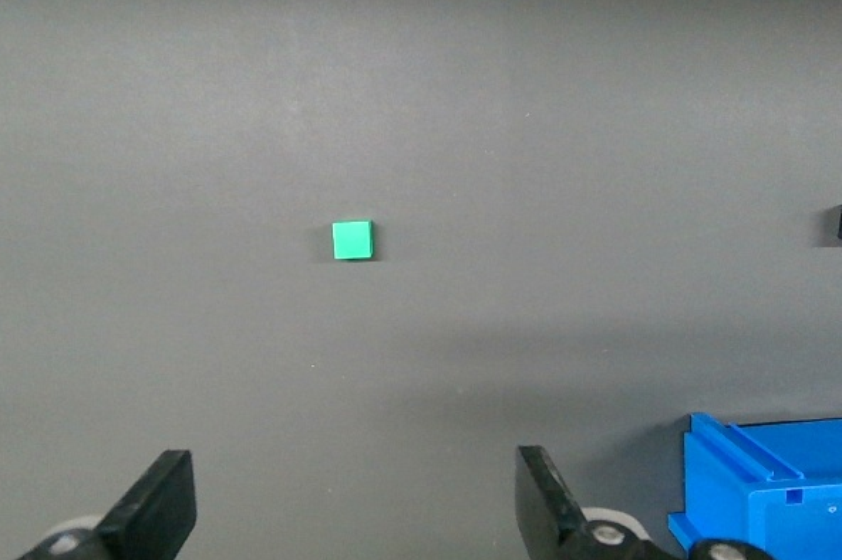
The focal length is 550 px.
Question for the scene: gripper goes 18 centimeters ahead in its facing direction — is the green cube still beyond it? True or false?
True.

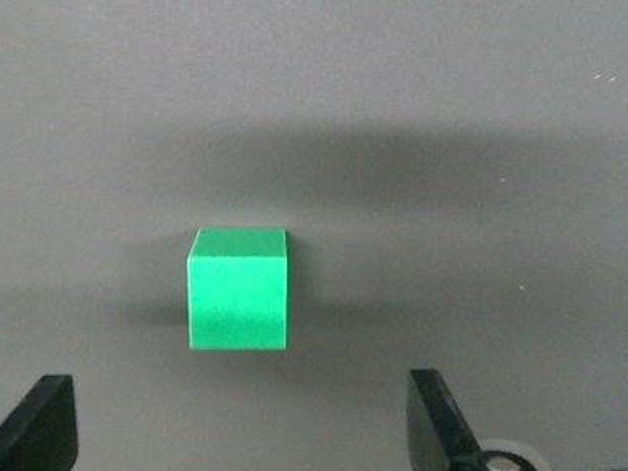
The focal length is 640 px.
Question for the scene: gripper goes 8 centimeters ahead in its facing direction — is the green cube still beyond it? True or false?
False.

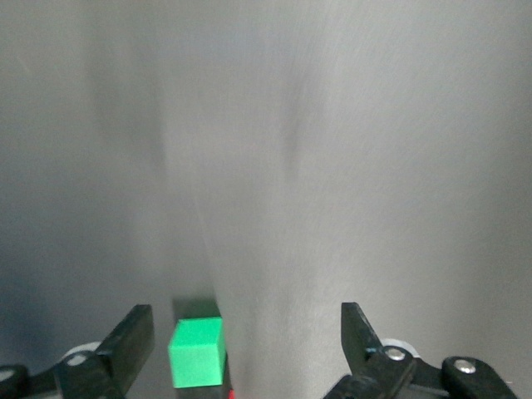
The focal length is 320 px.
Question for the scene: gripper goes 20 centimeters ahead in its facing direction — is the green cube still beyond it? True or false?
False.

